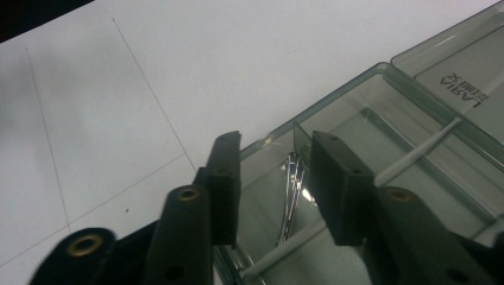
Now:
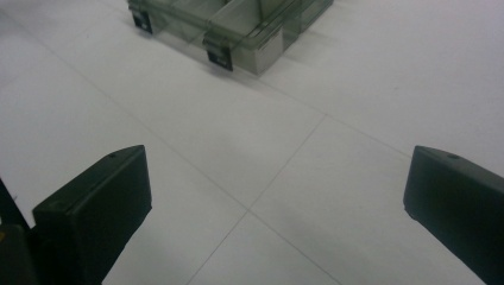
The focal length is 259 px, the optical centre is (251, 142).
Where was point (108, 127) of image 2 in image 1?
out of view
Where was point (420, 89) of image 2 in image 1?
out of view
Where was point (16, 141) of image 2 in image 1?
out of view
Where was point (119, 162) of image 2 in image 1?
on the gripper
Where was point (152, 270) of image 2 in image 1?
out of view
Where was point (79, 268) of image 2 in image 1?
on the gripper
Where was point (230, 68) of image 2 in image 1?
out of view
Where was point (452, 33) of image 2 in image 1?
out of view
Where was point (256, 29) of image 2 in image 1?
out of view
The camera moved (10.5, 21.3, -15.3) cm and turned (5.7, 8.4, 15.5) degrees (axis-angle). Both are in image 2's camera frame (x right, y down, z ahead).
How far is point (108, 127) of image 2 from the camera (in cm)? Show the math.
Match in image 1: out of view, so can't triangulate
Depth: about 22.8 cm
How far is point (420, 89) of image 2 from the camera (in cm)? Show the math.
Match in image 1: out of view, so can't triangulate
Depth: about 19.7 cm
